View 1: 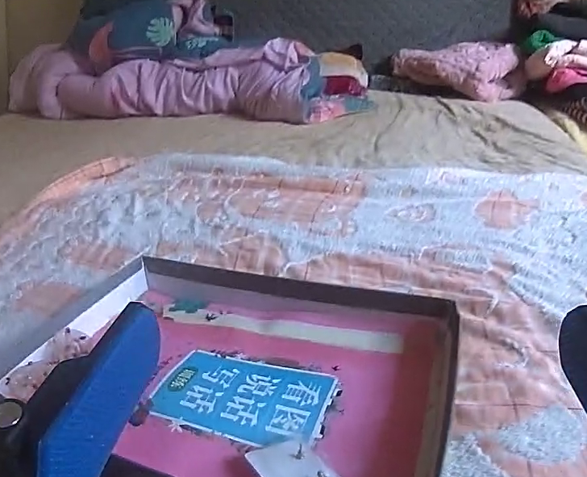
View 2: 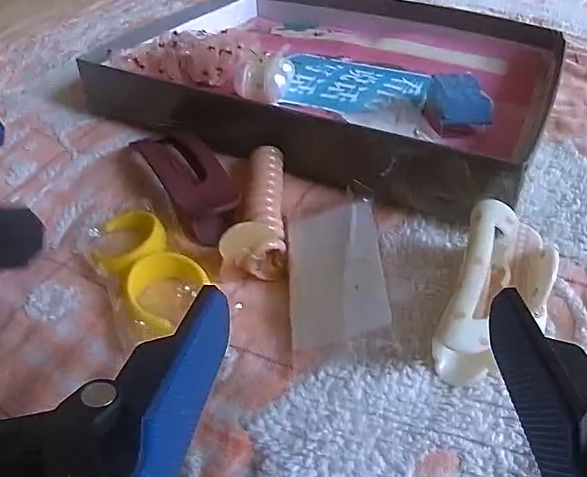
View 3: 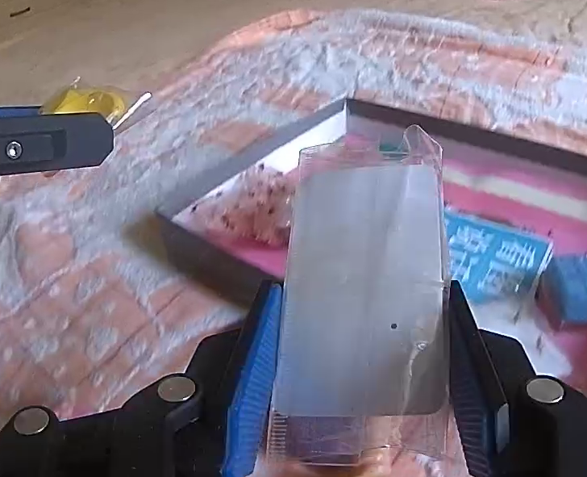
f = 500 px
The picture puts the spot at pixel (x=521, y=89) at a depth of 533 millimeters.
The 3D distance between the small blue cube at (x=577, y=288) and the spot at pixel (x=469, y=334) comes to 184 millimeters.
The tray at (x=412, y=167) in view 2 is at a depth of 214 millimeters.
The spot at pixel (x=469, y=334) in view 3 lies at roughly 94 millimeters from the camera.
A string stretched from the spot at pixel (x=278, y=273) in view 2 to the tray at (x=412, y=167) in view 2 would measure 75 millimeters.
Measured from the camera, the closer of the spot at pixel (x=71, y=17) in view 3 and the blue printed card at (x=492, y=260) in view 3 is the blue printed card at (x=492, y=260) in view 3.
